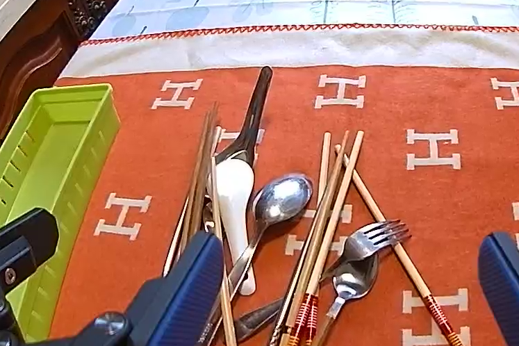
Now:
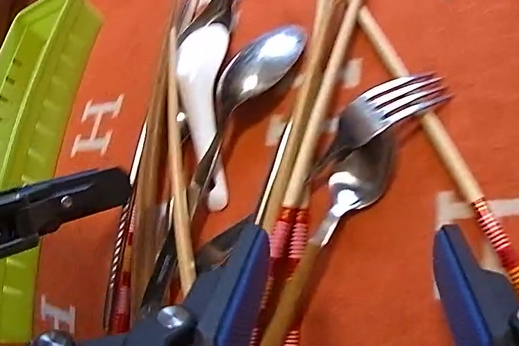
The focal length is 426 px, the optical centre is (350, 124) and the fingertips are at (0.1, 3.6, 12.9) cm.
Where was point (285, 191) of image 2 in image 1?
[308, 284]
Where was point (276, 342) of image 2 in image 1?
out of view
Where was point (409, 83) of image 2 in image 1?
[385, 225]
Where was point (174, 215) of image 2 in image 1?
[221, 297]
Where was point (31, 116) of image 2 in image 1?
[65, 196]
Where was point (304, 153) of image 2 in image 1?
[320, 261]
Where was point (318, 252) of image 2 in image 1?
[330, 324]
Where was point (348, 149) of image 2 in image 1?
[347, 261]
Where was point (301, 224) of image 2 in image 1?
[314, 306]
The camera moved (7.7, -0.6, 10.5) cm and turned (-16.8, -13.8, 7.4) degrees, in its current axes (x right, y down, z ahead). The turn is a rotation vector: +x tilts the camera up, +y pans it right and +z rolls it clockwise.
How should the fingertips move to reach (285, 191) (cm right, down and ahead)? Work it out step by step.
Same point in image 1: (308, 284)
Lens distortion: small
With the camera's turn undone = (308, 284) rotated by (16.8, 13.8, -7.4) degrees = (423, 150)
Shift in x = 423 − 285 = 138 px
Pixels from centre = 423 − 350 = 73 px
Depth = (focal length × move right − pixels from centre × move ahead) / shift = (426 × 7.7 − 73 × 10.5) / 138 = (3280.2 − 766.5) / 138 = 2513.7 / 138 = 18.2 cm
Right of the camera = (x − centre x) × depth / focal length = (285 − 350) × 18.2 / 426 = -2.8 cm
Down from the camera = (y − centre y) × depth / focal length = (191 − 124) × 18.2 / 426 = 2.9 cm
From the fingertips = (right, down, depth) − fingertips = (-2.8, 2.9, 18.2) − (0.1, 3.6, 12.9) = (-2.9, -0.7, 5.3) cm
Between the fingers? no
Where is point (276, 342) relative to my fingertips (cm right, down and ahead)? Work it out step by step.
Same point in image 1: out of view, so can't triangulate
Depth ≈ 16.1 cm
Right of the camera ≈ -3.1 cm
Down from the camera ≈ 9.2 cm
From the fingertips = (right, down, depth) − fingertips = (-3.1, 9.2, 16.1) − (0.1, 3.6, 12.9) = (-3.2, 5.6, 3.2) cm
Between the fingers? no
